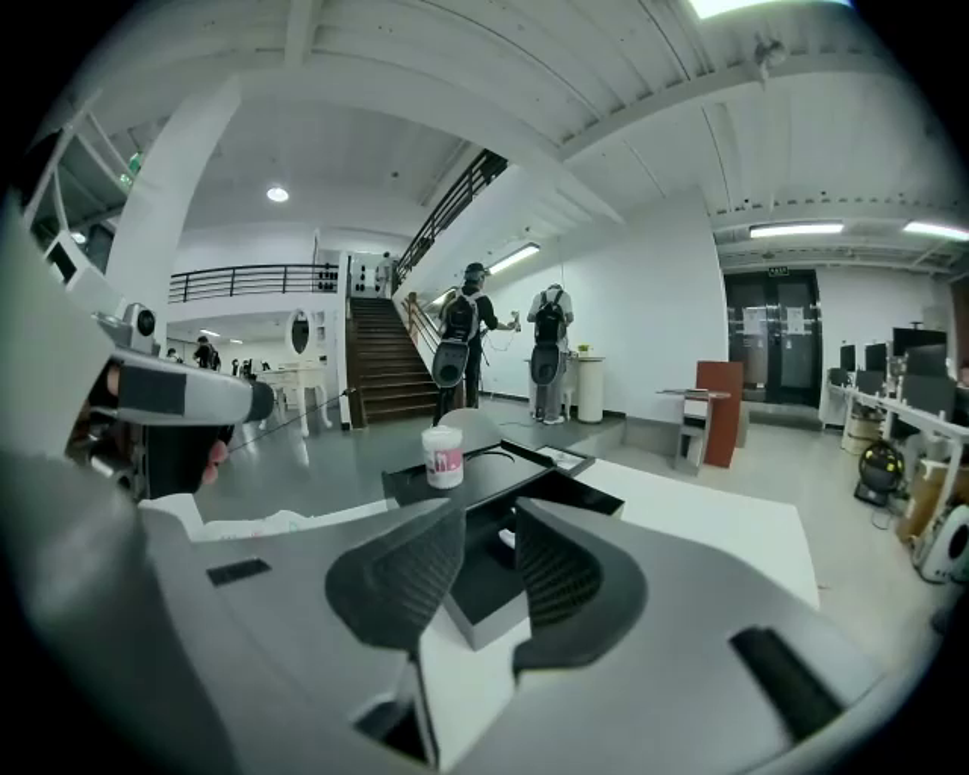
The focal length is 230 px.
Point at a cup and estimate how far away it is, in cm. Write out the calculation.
Pixel: (442, 456)
Edges: (424, 457), (462, 457)
Apparent size = 462 − 424 = 38 px
Physical size ≈ 5.2 cm
Distance = focal length × physical size / apparent size = 230 × 5.2 / 38 = 31.5 cm
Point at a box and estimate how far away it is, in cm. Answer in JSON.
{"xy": [523, 489], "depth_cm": 31.3}
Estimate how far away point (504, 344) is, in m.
4.382
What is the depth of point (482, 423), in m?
1.078
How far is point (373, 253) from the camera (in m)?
6.289
